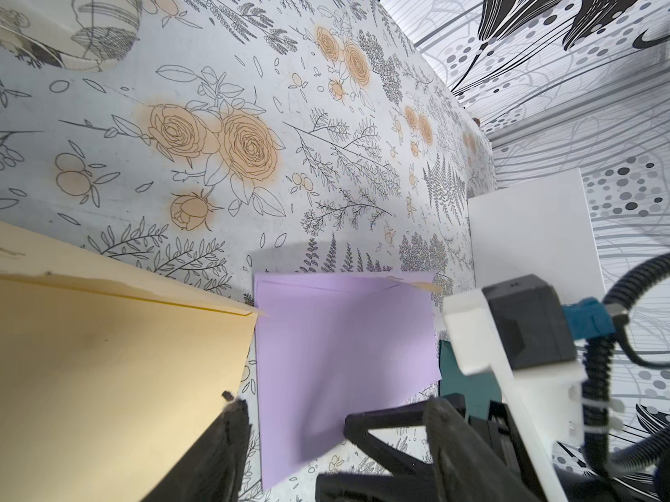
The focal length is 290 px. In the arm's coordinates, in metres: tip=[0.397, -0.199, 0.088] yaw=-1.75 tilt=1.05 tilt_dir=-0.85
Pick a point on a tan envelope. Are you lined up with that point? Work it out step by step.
Tan envelope: at (76, 369)
Where the gripper would land if it went straight down: (225, 386)
Gap right in the image ~ -0.059 m
Gap up in the image ~ 0.013 m
Image right, in the arm's axes = (cos(yaw), sin(yaw)) = (cos(-1.75), sin(-1.75)) = (-0.178, -0.984)
Image up, in the arm's axes = (-sin(yaw), cos(yaw)) = (0.984, -0.178)
Move = gap right * image right + gap up * image up = -0.059 * (-0.178, -0.984) + 0.013 * (0.984, -0.178) = (0.023, 0.056) m
Goal = tip + move = (0.397, -0.199) + (0.023, 0.056) = (0.420, -0.143) m
Length of the move = sqrt(0.023**2 + 0.056**2) = 0.061 m
Lined up (within 0.02 m)? 0.061 >= 0.02, so no
